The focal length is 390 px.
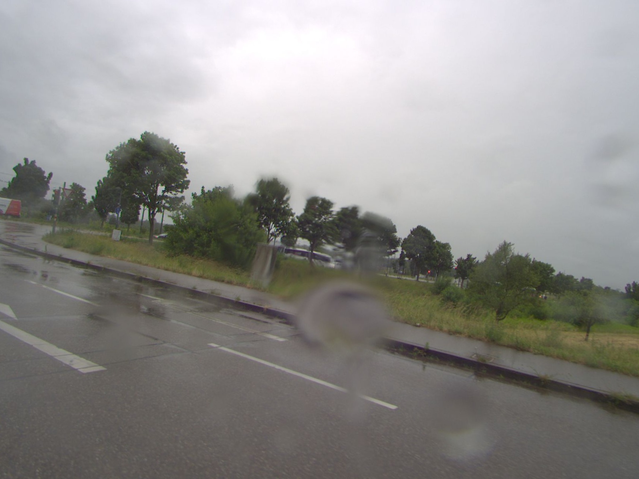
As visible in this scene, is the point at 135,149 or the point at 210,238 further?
the point at 135,149

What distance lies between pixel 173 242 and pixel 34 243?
1176 cm

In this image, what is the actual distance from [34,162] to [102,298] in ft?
221

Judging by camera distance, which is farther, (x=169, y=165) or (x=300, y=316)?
(x=169, y=165)

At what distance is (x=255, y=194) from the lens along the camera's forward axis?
48.2 m

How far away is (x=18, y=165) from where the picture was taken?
5906 centimetres

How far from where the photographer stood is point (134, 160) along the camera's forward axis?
35469 mm

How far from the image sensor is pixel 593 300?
46761mm

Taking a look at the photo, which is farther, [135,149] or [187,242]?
[135,149]

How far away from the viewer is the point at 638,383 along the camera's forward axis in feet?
22.8

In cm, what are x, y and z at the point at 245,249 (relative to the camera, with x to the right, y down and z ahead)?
(-572, 73, 3065)

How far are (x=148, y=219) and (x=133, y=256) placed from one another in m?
20.2

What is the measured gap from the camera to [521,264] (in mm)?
34957

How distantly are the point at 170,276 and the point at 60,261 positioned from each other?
4.79m

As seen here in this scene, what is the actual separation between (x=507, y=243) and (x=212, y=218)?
25.4m

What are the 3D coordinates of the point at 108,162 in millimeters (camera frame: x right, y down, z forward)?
(-17628, -6180, 33645)

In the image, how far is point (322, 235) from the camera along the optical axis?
5336 cm

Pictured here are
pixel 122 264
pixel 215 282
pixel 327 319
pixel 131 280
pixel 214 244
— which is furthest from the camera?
pixel 214 244

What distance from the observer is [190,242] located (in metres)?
29.5

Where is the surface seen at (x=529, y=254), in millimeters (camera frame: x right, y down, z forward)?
(19670, 1342, 36412)

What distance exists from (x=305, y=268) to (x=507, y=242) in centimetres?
2672

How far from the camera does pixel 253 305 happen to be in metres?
9.98

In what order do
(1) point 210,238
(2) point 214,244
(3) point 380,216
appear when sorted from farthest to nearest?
(3) point 380,216 > (1) point 210,238 > (2) point 214,244
